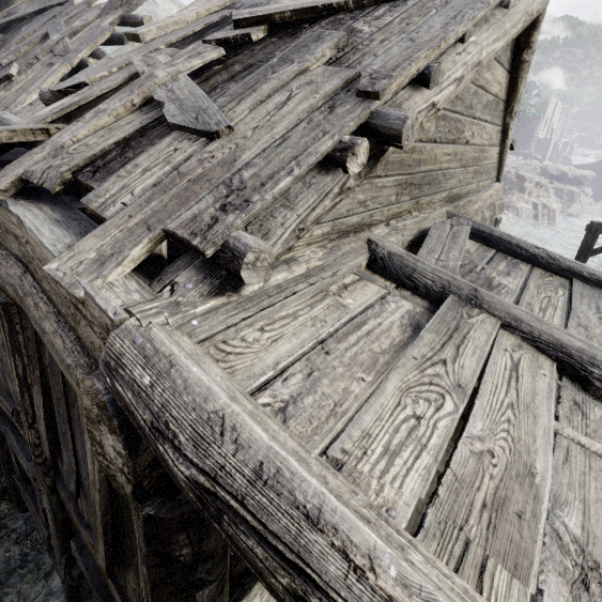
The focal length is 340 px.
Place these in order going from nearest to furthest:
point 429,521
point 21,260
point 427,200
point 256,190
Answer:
point 429,521 < point 256,190 < point 21,260 < point 427,200

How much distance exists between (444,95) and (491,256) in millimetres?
2114

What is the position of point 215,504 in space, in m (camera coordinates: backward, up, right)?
(-1.23, -0.71, -0.30)

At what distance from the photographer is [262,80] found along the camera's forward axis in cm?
267

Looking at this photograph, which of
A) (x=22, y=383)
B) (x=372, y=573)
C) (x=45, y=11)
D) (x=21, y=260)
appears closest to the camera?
(x=372, y=573)

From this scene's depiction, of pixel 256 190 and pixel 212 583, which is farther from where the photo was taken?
pixel 212 583

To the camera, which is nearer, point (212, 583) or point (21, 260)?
point (212, 583)

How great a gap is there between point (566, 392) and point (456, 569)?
157 centimetres

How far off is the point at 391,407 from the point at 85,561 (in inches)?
156

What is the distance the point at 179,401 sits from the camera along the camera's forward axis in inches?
53.5

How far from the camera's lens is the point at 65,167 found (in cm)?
247

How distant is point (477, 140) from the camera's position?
472 cm

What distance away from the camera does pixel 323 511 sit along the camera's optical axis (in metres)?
1.14

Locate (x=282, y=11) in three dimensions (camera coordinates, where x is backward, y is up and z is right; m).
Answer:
(-3.48, 3.07, -0.19)

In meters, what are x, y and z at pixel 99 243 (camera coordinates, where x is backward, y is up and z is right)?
(-1.92, 0.33, -1.14)

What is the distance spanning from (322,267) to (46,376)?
101 inches

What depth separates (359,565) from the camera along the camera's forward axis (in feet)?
3.48

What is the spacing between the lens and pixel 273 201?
207cm

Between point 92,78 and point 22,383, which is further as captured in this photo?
point 92,78

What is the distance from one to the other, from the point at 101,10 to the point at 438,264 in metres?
9.28

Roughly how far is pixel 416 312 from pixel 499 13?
3004mm

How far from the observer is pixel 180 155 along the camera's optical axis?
230 cm

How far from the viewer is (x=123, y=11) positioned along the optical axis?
269 inches
